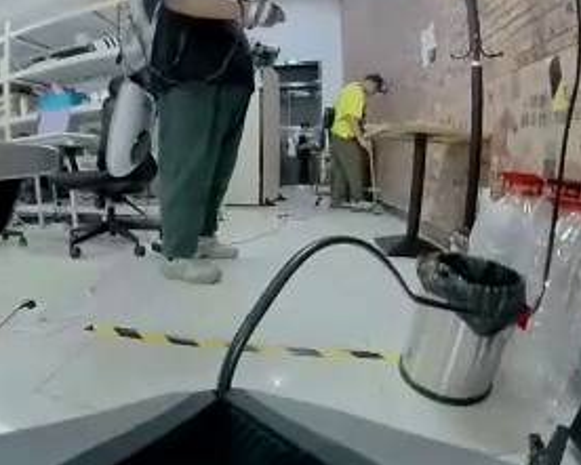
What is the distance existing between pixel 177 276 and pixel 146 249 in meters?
0.567

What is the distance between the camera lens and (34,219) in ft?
7.764

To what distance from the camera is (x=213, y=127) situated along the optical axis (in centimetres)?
118.0

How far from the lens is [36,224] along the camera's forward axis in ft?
7.590

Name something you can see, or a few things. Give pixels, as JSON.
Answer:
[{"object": "cable", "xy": [285, 272]}]

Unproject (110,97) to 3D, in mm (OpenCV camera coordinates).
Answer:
(-1194, -940, 1860)

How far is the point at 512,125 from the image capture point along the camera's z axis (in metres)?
0.829

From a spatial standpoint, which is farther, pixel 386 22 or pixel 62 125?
pixel 386 22

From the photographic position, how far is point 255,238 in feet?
6.825

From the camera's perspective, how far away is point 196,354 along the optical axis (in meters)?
0.791

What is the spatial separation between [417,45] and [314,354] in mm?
2695

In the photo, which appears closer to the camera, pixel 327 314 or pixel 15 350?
pixel 15 350

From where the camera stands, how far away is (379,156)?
3881 millimetres

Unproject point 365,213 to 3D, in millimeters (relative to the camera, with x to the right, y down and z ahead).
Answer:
(784, -198, 3377)

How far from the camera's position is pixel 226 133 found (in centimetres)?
127.3

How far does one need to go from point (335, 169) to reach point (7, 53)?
3518 millimetres

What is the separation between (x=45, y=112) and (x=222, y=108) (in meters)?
1.909

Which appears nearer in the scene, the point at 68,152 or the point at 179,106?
the point at 179,106
